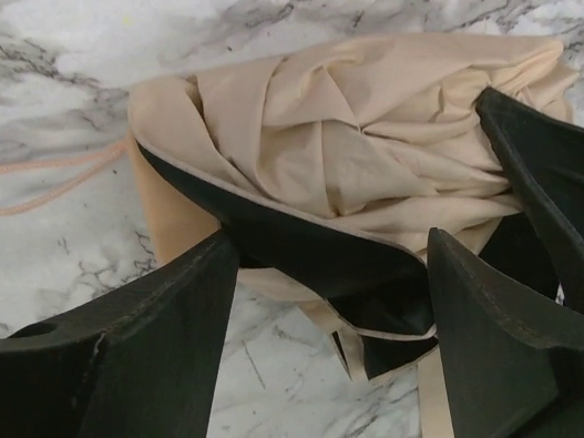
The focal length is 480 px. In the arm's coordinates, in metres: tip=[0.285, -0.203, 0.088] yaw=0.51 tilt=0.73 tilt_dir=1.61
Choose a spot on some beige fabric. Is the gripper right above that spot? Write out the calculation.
Beige fabric: pixel (331, 130)
Going straight down, the gripper lands at: (331, 238)
Error right in the image ≈ 0.002 m
Error up in the image ≈ 0.033 m
Image right, in the arm's axes = (cos(yaw), sin(yaw)) = (cos(0.51), sin(0.51)) = (0.873, 0.488)
Image up, in the arm's axes = (-sin(yaw), cos(yaw)) = (-0.488, 0.873)
Move = error right · image right + error up · image up = 0.002 · (0.873, 0.488) + 0.033 · (-0.488, 0.873) = (-0.014, 0.030) m
Target = tip + move = (0.285, -0.203) + (-0.014, 0.030) = (0.271, -0.173) m
Length of the move = √((-0.014)² + 0.030²) = 0.033 m
Lined up (within 0.02 m)? 0.033 ≥ 0.02, so no
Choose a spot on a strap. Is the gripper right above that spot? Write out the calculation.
Strap: pixel (113, 150)
Going straight down, the gripper lands at: (331, 238)
Error right in the image ≈ -0.064 m
Error up in the image ≈ 0.020 m
Image right, in the arm's axes = (cos(yaw), sin(yaw)) = (cos(0.51), sin(0.51)) = (0.873, 0.488)
Image up, in the arm's axes = (-sin(yaw), cos(yaw)) = (-0.488, 0.873)
Move = error right · image right + error up · image up = -0.064 · (0.873, 0.488) + 0.020 · (-0.488, 0.873) = (-0.066, -0.014) m
Target = tip + move = (0.285, -0.203) + (-0.066, -0.014) = (0.219, -0.217) m
Length of the move = √((-0.066)² + (-0.014)²) = 0.067 m
Lined up (within 0.02 m)? 0.067 ≥ 0.02, so no
